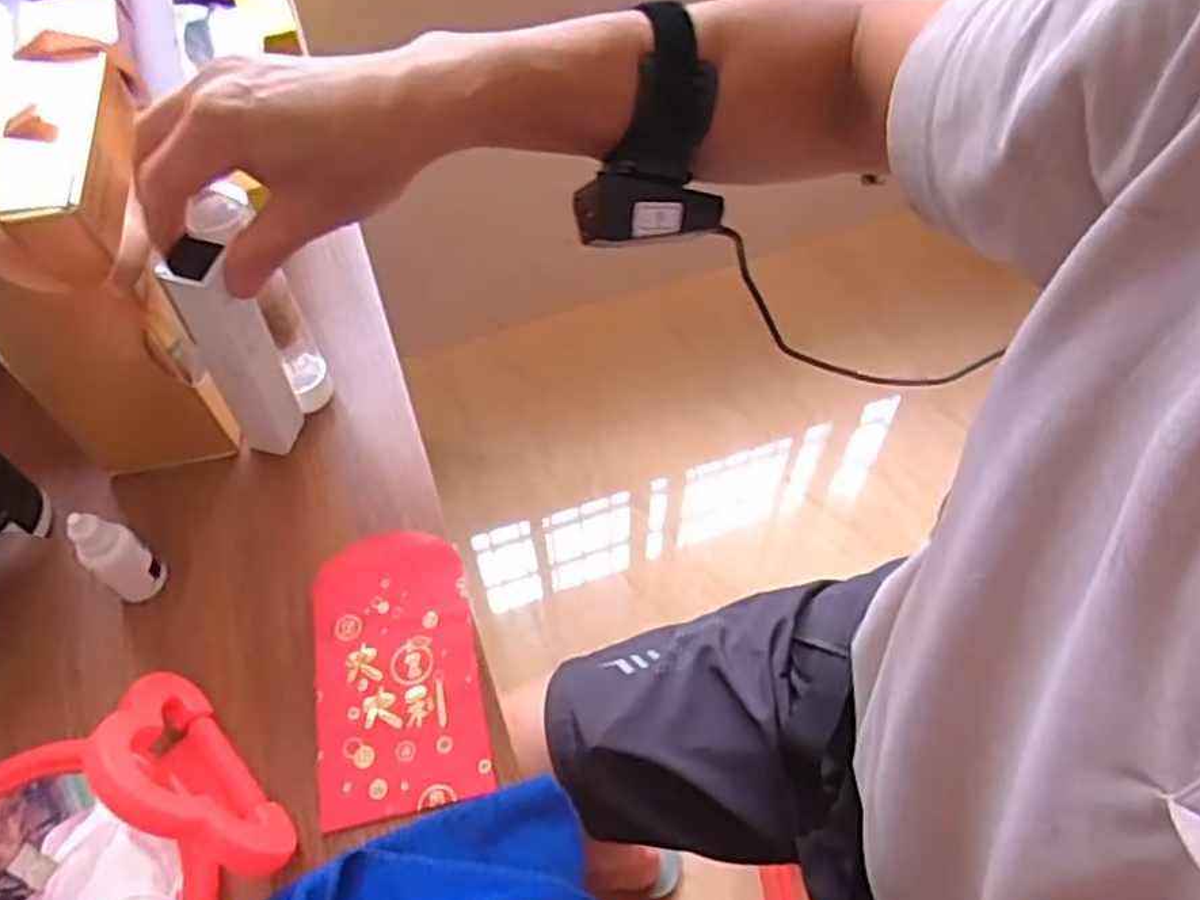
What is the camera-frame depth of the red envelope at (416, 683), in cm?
42.5
